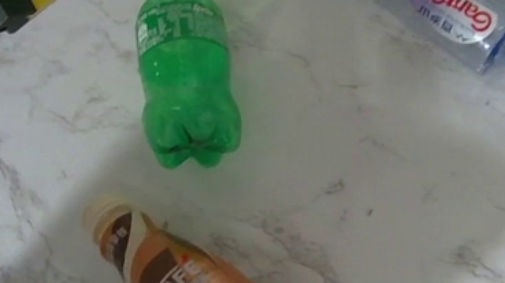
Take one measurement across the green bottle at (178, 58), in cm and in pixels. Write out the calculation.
Actual span ≈ 5.8 cm
Opposite edges: (140, 65), (227, 51)
Apparent span = √((227 - 140)² + (65 - 51)²) = 88 px
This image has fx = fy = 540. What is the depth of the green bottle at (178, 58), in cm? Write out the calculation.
Depth = focal length × actual span / apparent span = 540 × 5.8 / 88 = 35.6 cm
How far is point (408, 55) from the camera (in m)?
0.360
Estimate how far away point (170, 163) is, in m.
0.345
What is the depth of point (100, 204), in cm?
37.2
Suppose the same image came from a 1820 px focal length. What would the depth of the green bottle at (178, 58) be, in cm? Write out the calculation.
Depth = focal length × actual span / apparent span = 1820 × 5.8 / 88 = 120.0 cm
